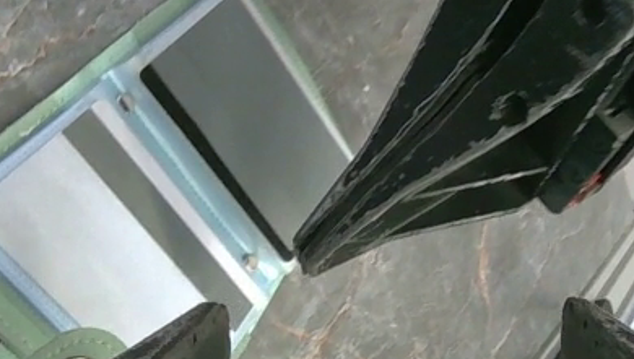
<question>How far off is pixel (389, 114) from pixel (403, 241)? [mm]</question>
<answer>Approximately 162 millimetres</answer>
<question>Less than 100 millimetres between the lens and pixel (431, 38)? Reply YES or NO.</question>
<answer>NO</answer>
<question>In the actual world, pixel (449, 117) is how far from pixel (394, 108)? [mm]</question>
<answer>Approximately 18 millimetres</answer>
<question>Along the viewing direction, how far away is pixel (403, 241)? [mm]</question>
<answer>Approximately 350 millimetres</answer>
<question>nearer the camera? pixel (592, 30) or pixel (389, 114)</question>
<answer>Pixel (592, 30)</answer>
<question>At what distance from the camera does pixel (449, 117) appear? [mm]</question>
<answer>Approximately 185 millimetres</answer>
